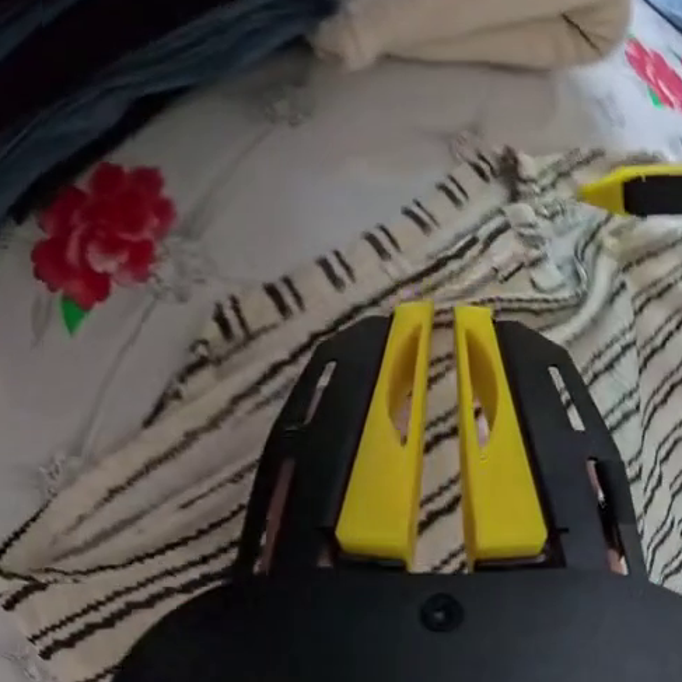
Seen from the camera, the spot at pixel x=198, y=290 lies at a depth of 19.6 centimetres.
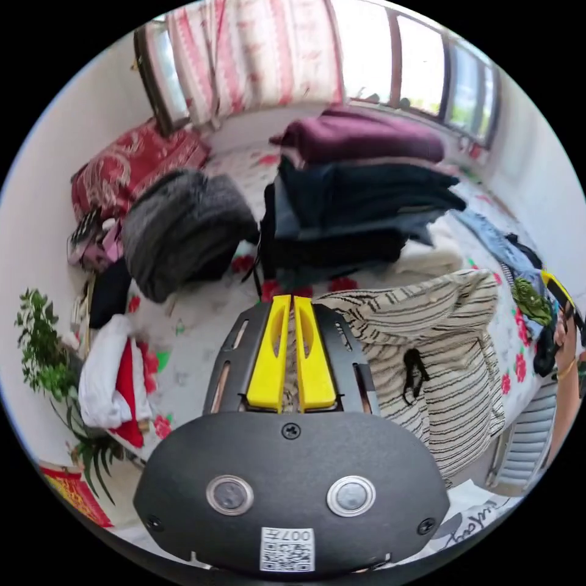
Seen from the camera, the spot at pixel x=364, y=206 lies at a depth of 22.9 centimetres.
